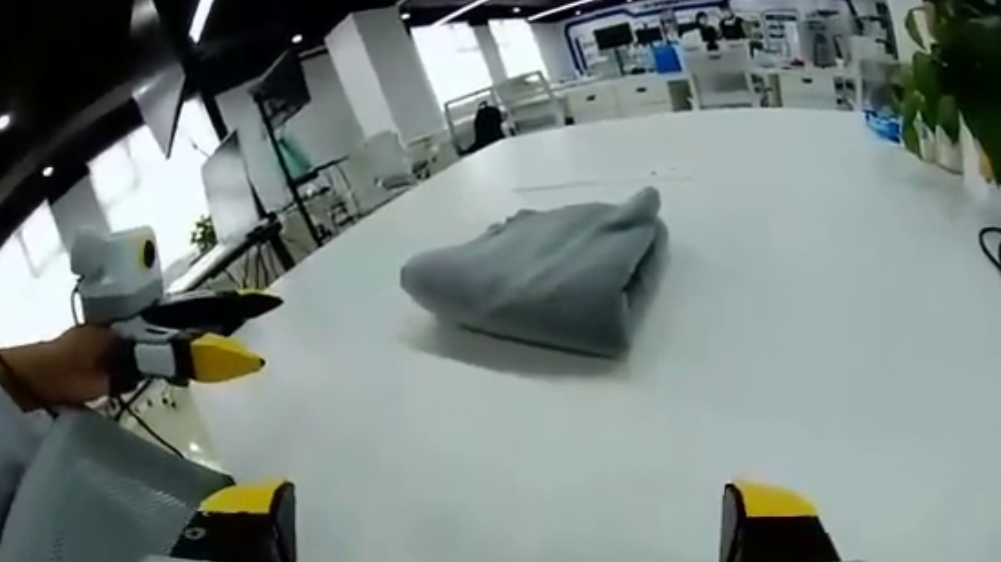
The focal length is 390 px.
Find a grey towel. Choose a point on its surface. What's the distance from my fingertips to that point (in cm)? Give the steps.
Where the fingertips would meet: pixel (529, 475), depth ≈ 12.8 cm
Grey towel: pixel (552, 279), depth ≈ 24.9 cm
Ahead = object depth − fingertip depth = 24.9 − 12.8 = 12.1 cm
Right of the fingertips ≈ 2.4 cm
Down from the fingertips ≈ -8.1 cm
Straight-line distance = √(ahead² + right² + down²) = √(12.1² + 2.4² + (-8.1)²) = 14.8 cm
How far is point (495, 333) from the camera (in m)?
0.287
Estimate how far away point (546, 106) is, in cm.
268.0
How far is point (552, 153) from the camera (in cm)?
79.9
